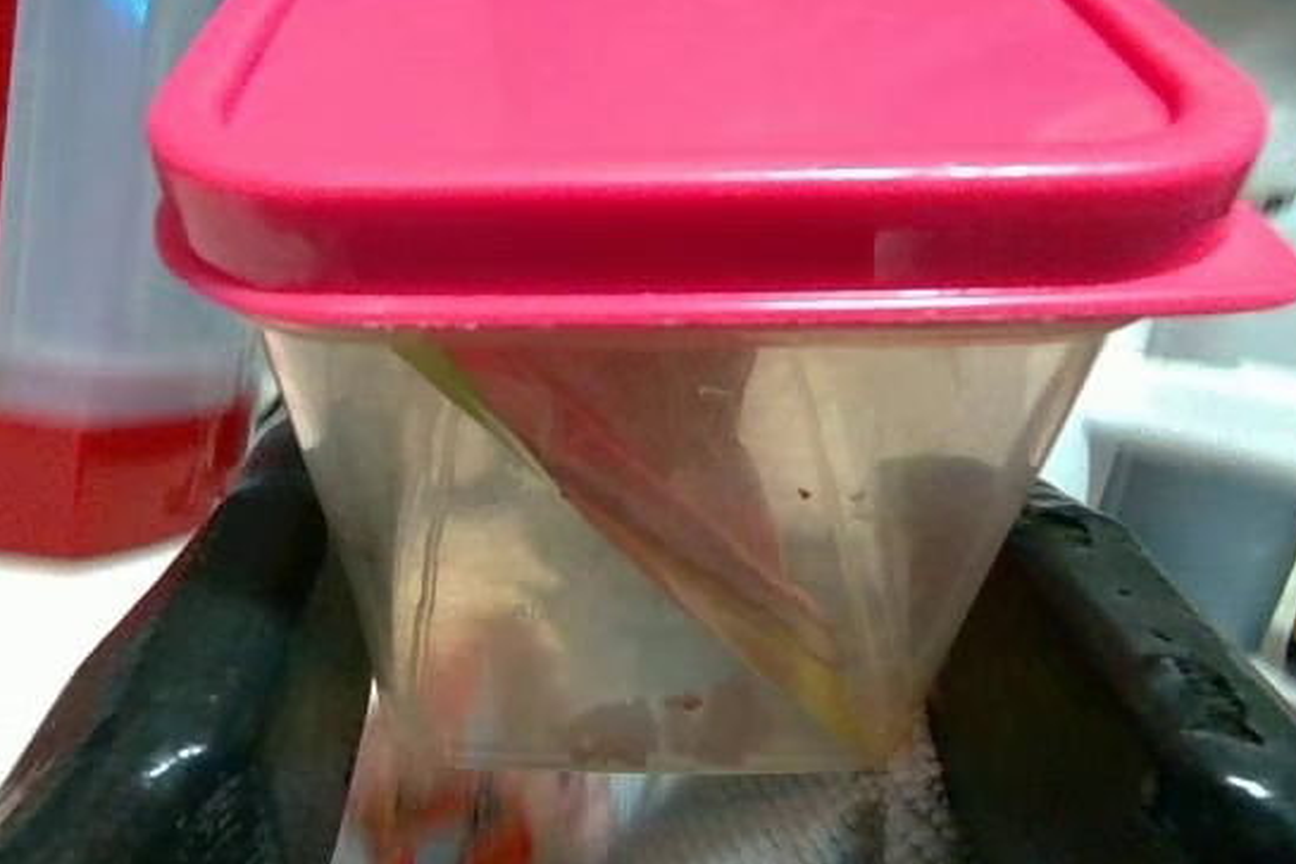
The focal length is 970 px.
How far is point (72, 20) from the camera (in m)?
0.304
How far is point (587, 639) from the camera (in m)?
0.074
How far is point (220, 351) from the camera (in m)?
0.359
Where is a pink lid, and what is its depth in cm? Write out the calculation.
Location: (689, 63)
Opposite edges: (177, 72), (1237, 72)
Size in pixels = 1237 - 177 = 1060 px
Real size ~ 6.4 cm
Depth = focal length * real size / size in pixels = 970 * 6.4 / 1060 = 5.9 cm
